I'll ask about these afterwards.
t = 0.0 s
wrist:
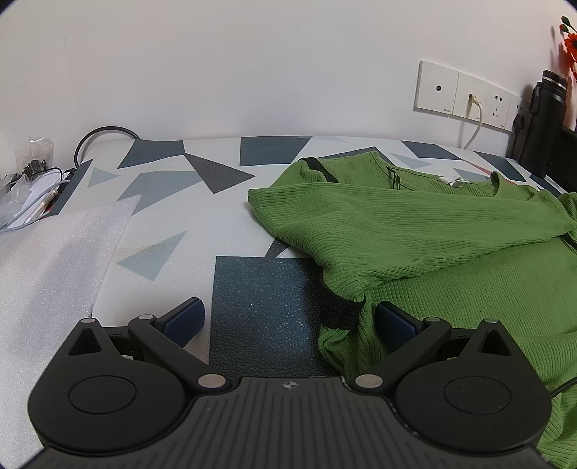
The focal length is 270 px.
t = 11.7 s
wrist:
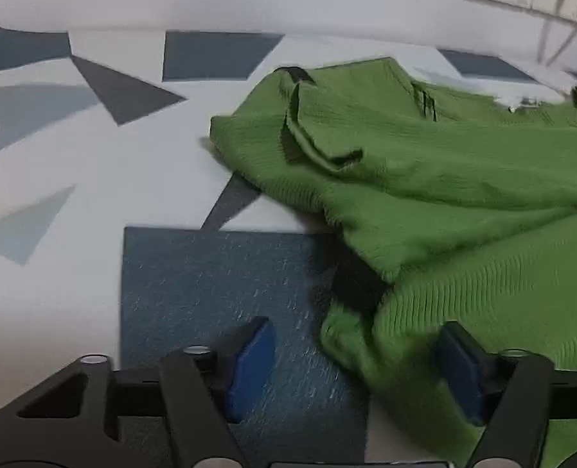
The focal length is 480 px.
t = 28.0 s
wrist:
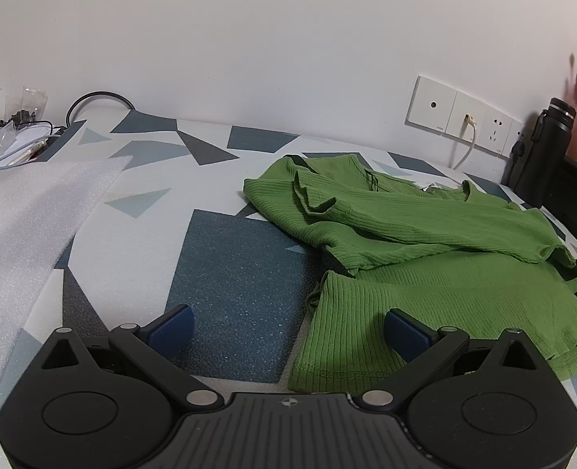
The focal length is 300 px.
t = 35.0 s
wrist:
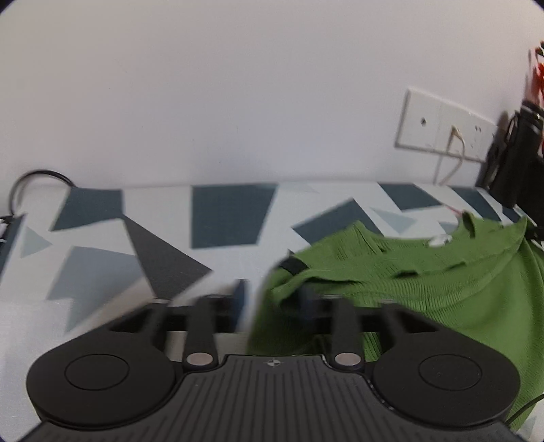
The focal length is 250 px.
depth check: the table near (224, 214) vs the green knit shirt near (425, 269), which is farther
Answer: the table
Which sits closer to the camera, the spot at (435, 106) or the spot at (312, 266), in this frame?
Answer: the spot at (312, 266)
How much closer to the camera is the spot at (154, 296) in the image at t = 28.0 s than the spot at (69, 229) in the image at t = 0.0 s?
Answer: 2.3 inches
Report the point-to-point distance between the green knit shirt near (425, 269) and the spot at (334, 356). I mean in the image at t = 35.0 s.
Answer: about 6.9 inches
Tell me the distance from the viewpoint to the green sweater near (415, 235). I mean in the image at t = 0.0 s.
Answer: about 7.5 inches
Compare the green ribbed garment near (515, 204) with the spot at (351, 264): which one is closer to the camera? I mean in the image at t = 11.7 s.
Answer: the spot at (351, 264)
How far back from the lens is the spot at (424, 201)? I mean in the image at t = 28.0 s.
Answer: about 11.7 inches
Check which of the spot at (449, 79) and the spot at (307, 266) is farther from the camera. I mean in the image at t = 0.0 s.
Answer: the spot at (449, 79)
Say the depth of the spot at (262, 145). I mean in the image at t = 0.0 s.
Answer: about 14.6 inches
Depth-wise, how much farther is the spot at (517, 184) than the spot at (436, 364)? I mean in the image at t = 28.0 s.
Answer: about 17.8 inches
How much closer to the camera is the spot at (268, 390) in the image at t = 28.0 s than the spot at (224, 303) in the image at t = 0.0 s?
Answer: 1.2 inches
